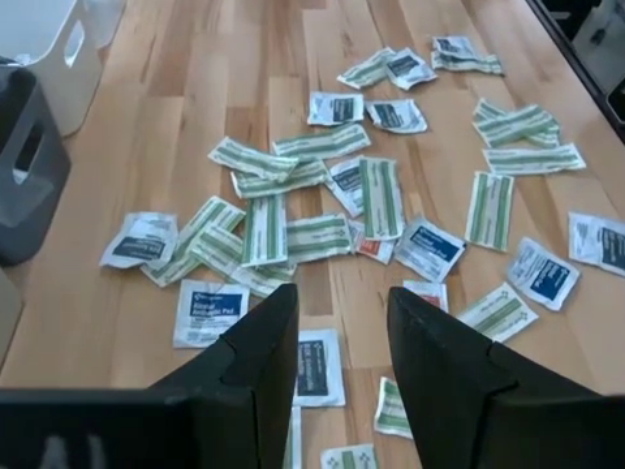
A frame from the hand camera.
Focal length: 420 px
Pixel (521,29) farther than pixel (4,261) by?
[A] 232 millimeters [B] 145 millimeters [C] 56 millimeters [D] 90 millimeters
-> A
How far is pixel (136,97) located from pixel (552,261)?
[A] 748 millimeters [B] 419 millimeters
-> B
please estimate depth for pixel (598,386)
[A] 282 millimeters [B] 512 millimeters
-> A
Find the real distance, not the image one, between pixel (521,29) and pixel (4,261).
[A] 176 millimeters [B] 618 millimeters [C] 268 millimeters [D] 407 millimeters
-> B
